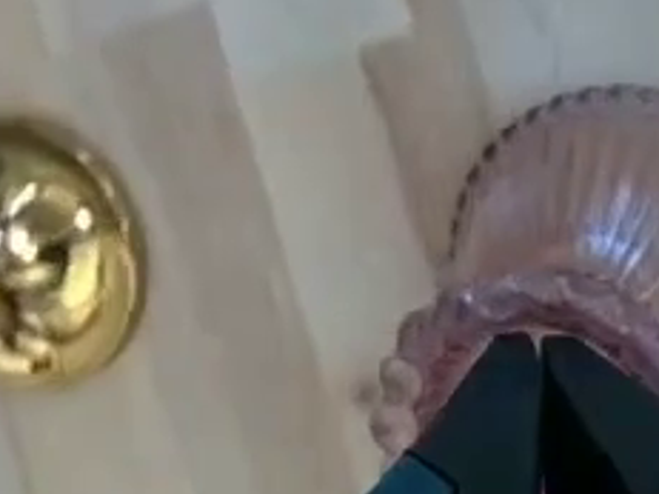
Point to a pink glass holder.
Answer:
[643, 247]

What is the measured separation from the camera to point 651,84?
17.2cm

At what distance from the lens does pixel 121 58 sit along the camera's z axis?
0.218 meters

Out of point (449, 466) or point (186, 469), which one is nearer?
point (449, 466)

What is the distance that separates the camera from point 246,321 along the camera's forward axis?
0.219 m

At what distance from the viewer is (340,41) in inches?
7.71

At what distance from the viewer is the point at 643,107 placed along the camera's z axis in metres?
0.172

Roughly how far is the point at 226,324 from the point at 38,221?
49 mm

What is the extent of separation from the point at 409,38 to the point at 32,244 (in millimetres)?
100

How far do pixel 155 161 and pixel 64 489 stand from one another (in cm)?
9.2

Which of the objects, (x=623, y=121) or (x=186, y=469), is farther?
(x=186, y=469)

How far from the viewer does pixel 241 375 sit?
22.2cm

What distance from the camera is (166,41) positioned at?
8.35 inches

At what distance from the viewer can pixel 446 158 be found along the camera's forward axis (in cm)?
19.2

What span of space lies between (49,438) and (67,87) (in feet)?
0.294

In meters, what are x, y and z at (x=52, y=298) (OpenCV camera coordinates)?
(-0.063, 0.012, 0.227)

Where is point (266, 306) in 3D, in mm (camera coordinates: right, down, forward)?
(-13, 13, 216)

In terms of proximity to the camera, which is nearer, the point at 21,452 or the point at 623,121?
the point at 623,121
